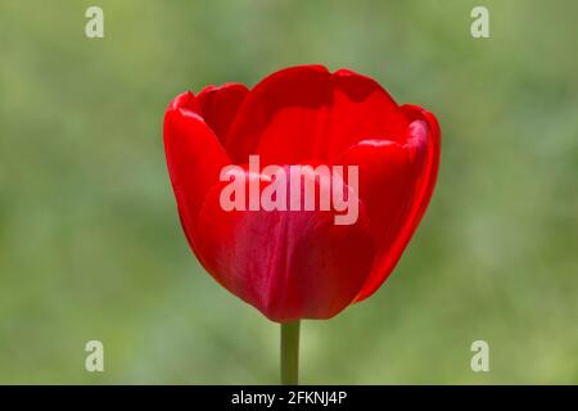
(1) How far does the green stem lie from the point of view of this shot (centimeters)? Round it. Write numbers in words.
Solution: Forty-four centimetres
